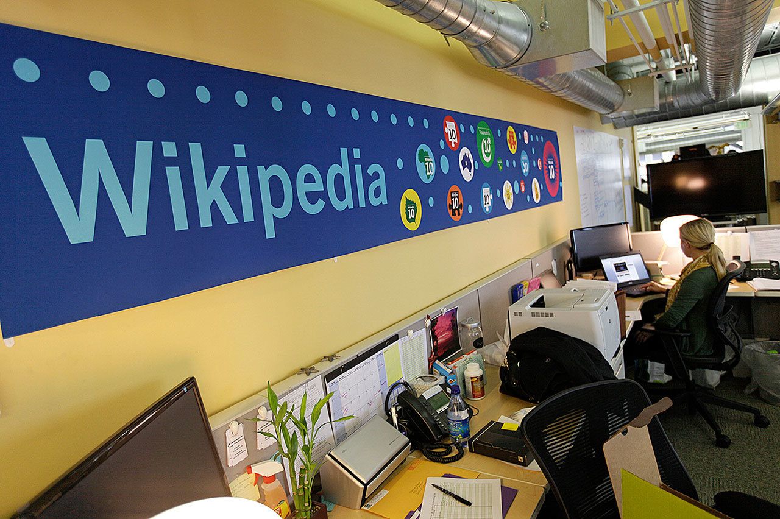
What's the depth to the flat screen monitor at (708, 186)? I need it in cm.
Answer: About 488 cm
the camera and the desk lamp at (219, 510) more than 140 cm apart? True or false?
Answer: False
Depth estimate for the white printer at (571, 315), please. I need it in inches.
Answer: About 82 in
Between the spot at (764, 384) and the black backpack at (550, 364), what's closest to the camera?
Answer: The black backpack at (550, 364)
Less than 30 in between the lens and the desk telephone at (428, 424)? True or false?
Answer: False
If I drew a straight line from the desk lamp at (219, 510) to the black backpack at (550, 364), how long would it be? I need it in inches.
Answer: About 51 in
